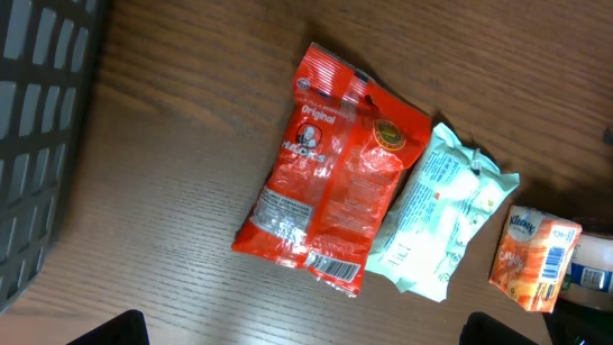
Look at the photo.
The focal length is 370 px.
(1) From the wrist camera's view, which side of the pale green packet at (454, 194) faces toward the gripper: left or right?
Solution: Left
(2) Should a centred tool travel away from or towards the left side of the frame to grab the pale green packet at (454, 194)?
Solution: Away from
